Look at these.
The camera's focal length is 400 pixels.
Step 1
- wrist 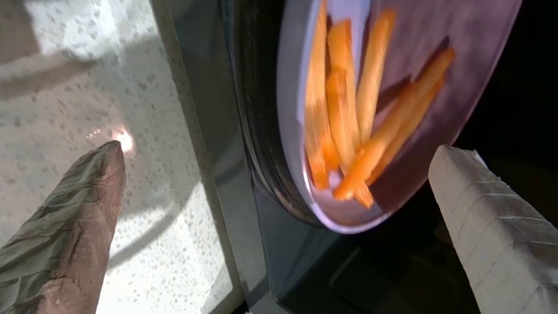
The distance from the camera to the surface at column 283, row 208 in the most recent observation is 0.194 m.
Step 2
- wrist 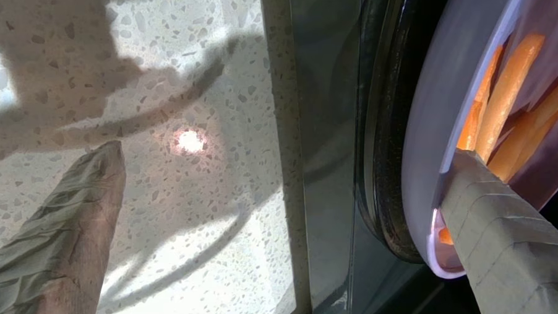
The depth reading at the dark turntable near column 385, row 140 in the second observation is 0.132 m.
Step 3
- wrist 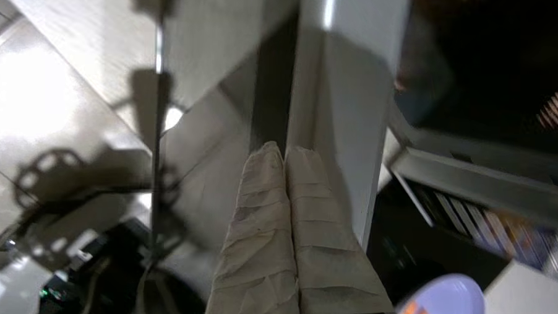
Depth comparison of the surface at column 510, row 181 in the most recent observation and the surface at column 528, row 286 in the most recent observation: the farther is the surface at column 528, row 286 in the most recent observation.
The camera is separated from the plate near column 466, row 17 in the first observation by 0.244 m.
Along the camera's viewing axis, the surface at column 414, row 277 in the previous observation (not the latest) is 0.242 m out.
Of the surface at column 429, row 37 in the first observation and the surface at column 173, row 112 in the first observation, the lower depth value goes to the surface at column 173, row 112 in the first observation.
